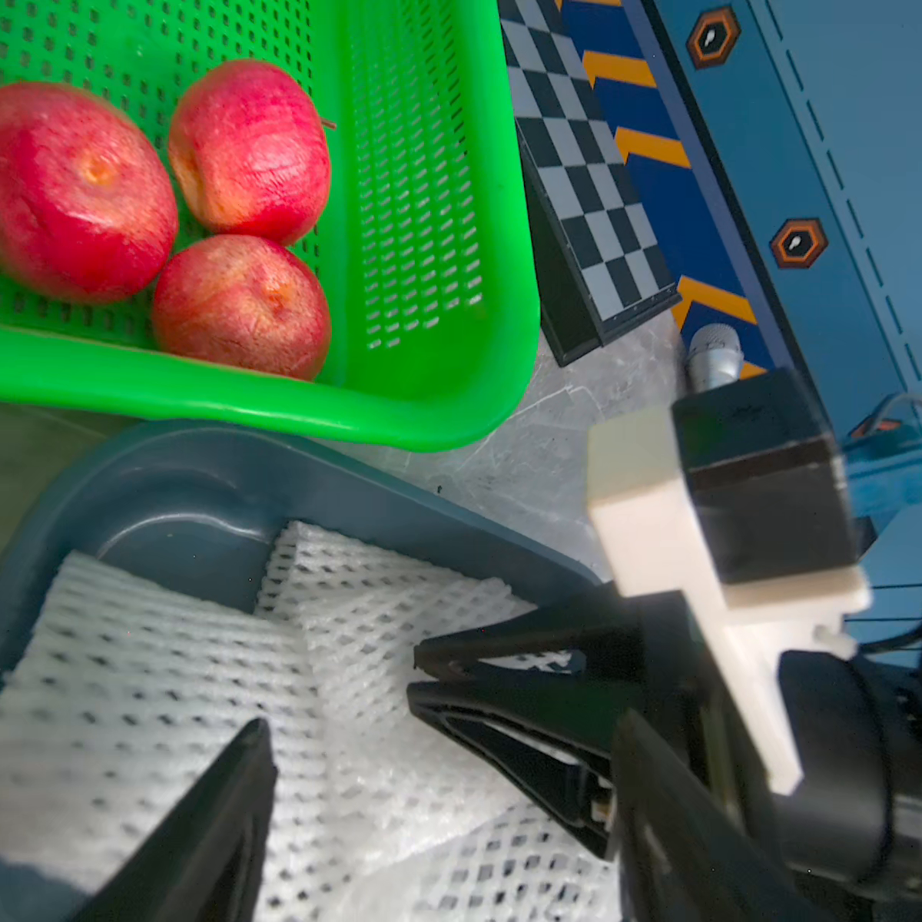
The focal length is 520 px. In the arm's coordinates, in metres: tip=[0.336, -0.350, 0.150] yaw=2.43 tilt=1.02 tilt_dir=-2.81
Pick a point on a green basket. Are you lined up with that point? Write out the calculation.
Green basket: pixel (428, 241)
Where the gripper would land if it went straight down: (225, 703)
Offset right in the picture ~ 0.047 m
Offset up in the picture ~ 0.183 m
Picture right, in the arm's axes = (cos(yaw), sin(yaw)) = (cos(2.43), sin(2.43)) = (-0.757, 0.653)
Picture up, in the arm's axes = (-sin(yaw), cos(yaw)) = (-0.653, -0.757)
Move = offset right * picture right + offset up * picture up = 0.047 * (-0.757, 0.653) + 0.183 * (-0.653, -0.757) = (-0.155, -0.108) m
Goal = tip + move = (0.336, -0.350) + (-0.155, -0.108) = (0.181, -0.458) m
Distance to move = sqrt((-0.155)**2 + (-0.108)**2) = 0.189 m
Lined up (within 0.02 m)? 0.189 >= 0.02, so no
